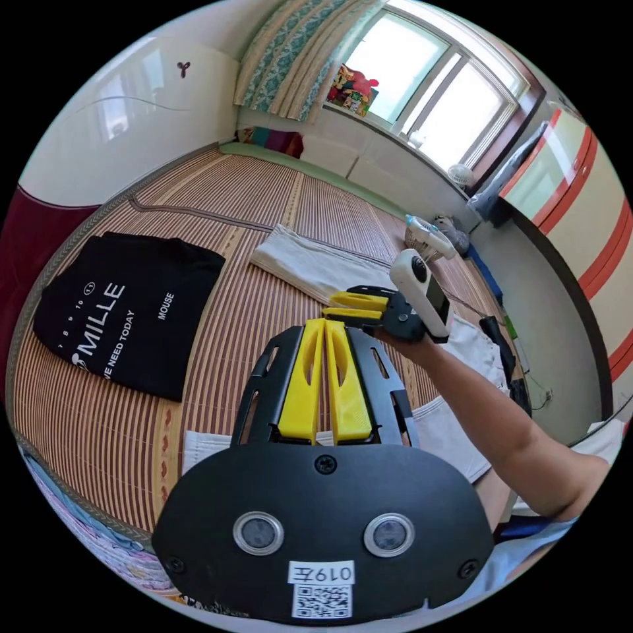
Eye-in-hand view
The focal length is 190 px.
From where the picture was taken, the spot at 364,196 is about 46.2 in away.
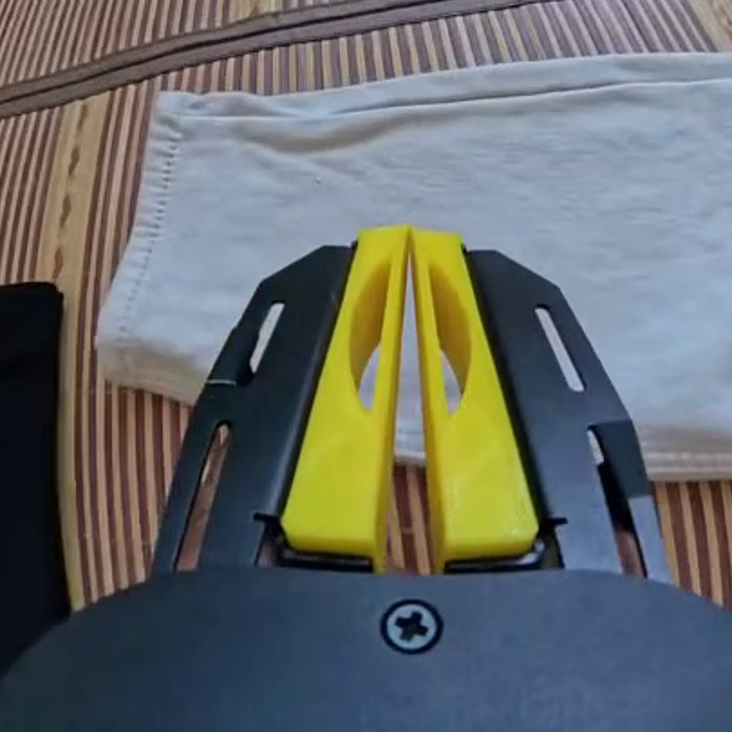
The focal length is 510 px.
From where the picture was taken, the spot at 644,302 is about 9.8 in away.
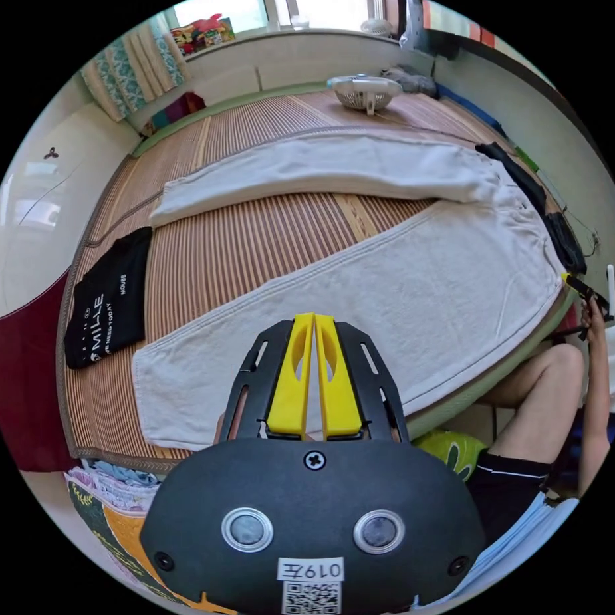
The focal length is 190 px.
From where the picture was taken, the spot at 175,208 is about 15.9 in away.
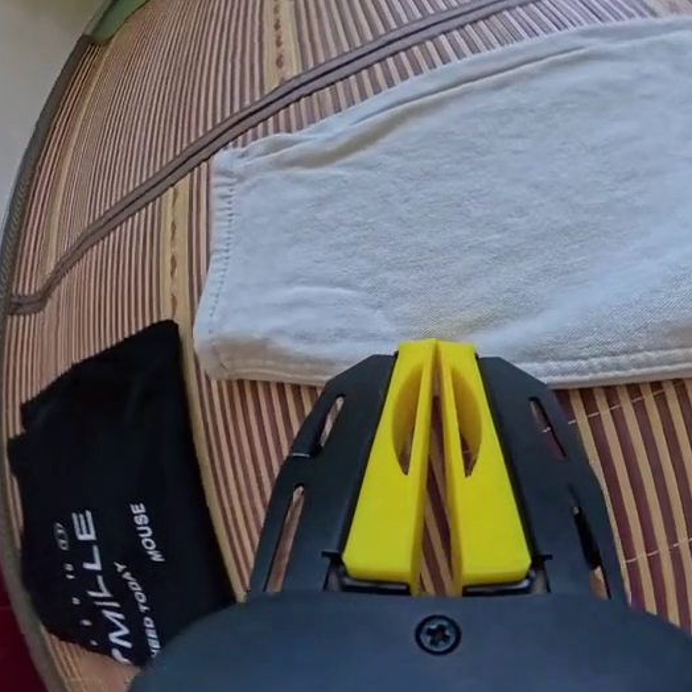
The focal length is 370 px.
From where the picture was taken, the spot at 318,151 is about 10.6 in away.
